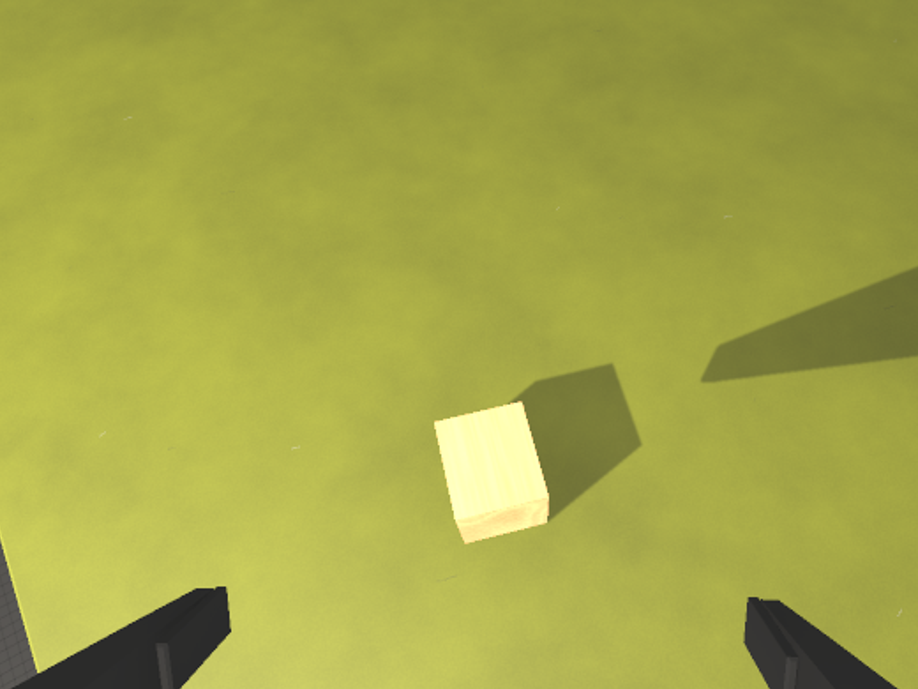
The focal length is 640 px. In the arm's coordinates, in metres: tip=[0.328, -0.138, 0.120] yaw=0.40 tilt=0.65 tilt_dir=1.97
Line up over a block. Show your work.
Block: at (493, 472)
Where the gripper would land, going straight down: (507, 659)
Error right in the picture ≈ -0.006 m
Error up in the picture ≈ 0.056 m
Picture right, in the arm's axes = (cos(yaw), sin(yaw)) = (cos(0.40), sin(0.40)) = (0.921, 0.389)
Picture up, in the arm's axes = (-sin(yaw), cos(yaw)) = (-0.389, 0.921)
Move = error right * picture right + error up * picture up = -0.006 * (0.921, 0.389) + 0.056 * (-0.389, 0.921) = (-0.027, 0.049) m
Target = tip + move = (0.328, -0.138) + (-0.027, 0.049) = (0.301, -0.089) m
Distance to move = sqrt((-0.027)^2 + 0.049^2) = 0.056 m
Lined up before moving (within 0.02 m)? 0.056 >= 0.02, so no
